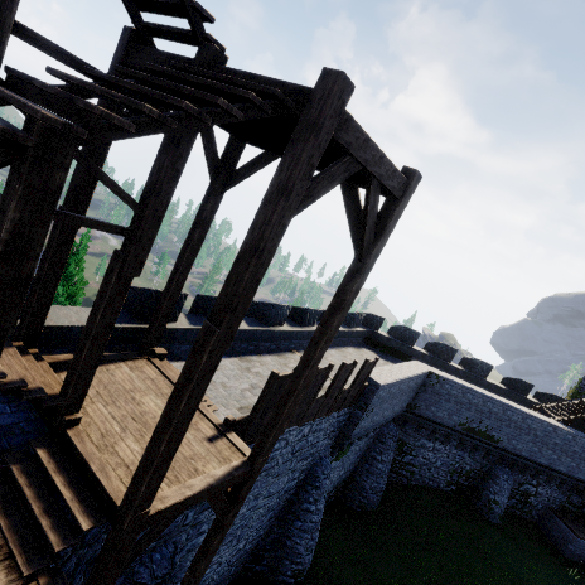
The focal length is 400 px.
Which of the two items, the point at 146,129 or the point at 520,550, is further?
the point at 520,550

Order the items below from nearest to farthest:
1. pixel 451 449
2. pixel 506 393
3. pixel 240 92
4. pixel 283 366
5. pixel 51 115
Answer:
pixel 51 115 → pixel 240 92 → pixel 283 366 → pixel 451 449 → pixel 506 393

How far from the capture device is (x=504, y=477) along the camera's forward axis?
1004 inches

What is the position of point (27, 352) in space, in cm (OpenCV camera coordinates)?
(-465, 105, 659)

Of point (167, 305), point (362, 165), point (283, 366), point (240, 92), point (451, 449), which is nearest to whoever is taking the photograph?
point (240, 92)

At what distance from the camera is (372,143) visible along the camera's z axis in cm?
526

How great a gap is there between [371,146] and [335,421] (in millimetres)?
12089

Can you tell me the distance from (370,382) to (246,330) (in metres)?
5.42

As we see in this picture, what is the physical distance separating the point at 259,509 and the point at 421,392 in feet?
41.8

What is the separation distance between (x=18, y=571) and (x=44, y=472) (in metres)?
1.66

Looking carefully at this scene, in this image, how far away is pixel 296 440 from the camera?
42.2 ft

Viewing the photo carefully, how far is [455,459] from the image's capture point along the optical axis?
83.3 feet

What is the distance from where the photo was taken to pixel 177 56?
5.44 meters

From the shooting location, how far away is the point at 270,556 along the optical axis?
1579cm

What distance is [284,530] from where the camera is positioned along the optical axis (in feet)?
52.0

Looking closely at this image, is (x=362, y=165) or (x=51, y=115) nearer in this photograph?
(x=51, y=115)

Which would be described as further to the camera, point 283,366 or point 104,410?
point 283,366

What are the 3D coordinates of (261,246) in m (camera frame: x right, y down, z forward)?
(-0.36, -0.50, 4.41)

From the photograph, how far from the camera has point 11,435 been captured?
6.31 m

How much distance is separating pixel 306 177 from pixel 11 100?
9.07 ft

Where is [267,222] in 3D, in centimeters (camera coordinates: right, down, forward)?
(-29, -76, 438)

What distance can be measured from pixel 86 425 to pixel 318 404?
750 cm

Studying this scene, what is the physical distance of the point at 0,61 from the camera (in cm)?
349
